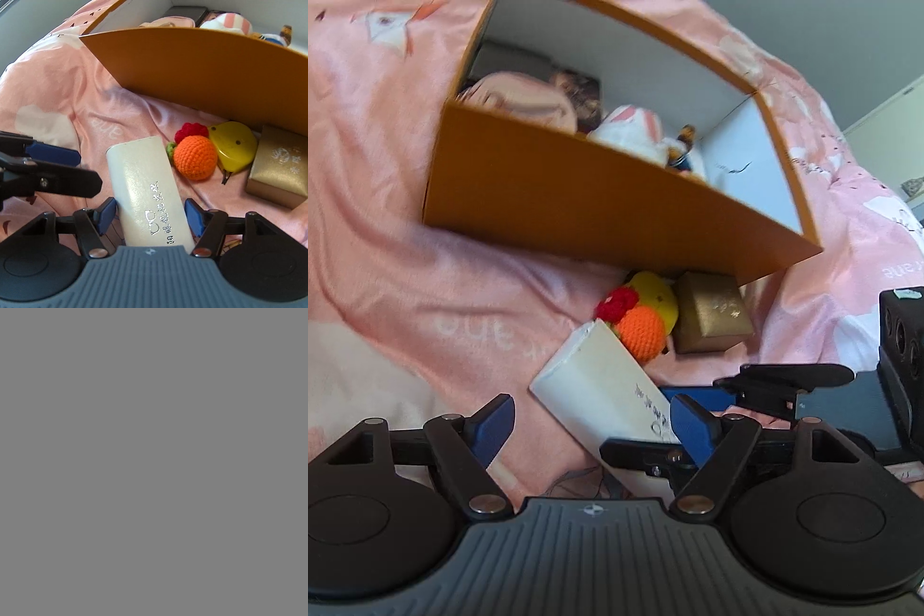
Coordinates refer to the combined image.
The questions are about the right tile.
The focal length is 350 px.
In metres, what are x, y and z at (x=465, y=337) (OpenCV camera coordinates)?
(-0.081, 0.015, 0.178)

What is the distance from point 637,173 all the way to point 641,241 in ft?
0.239

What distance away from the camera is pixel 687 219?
0.721ft

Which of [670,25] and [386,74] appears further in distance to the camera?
[670,25]

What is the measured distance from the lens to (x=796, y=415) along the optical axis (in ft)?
0.544

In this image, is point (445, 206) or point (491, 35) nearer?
point (445, 206)

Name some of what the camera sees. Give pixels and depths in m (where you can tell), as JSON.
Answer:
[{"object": "small figurine", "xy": [681, 147]}, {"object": "white plush toy", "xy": [632, 125], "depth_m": 0.239}, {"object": "white case", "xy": [601, 384], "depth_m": 0.190}]

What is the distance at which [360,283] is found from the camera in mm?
156

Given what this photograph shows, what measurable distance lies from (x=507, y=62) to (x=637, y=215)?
0.199m

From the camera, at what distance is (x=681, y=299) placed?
0.293 m

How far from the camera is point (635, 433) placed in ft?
0.626

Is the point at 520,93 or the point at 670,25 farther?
the point at 670,25

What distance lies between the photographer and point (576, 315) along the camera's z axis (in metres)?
0.242

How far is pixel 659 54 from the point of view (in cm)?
29.0

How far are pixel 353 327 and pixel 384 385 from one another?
0.045 metres

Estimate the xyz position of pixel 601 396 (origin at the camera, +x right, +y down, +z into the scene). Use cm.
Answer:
(-0.8, 4.8, 18.8)

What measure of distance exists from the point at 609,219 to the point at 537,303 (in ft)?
0.227

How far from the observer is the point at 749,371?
0.227m
